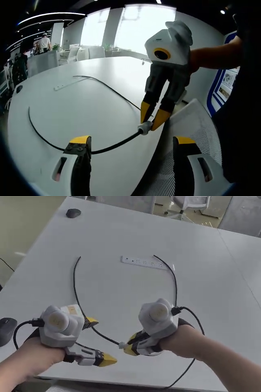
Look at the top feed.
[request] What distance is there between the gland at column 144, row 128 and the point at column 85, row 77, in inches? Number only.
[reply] 24
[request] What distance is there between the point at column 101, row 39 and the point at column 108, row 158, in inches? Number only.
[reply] 152
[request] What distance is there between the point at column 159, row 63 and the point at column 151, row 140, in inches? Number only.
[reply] 10
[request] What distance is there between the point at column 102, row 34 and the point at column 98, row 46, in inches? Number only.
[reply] 22
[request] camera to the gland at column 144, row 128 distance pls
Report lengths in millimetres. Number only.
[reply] 151
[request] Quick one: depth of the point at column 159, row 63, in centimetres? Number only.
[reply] 15
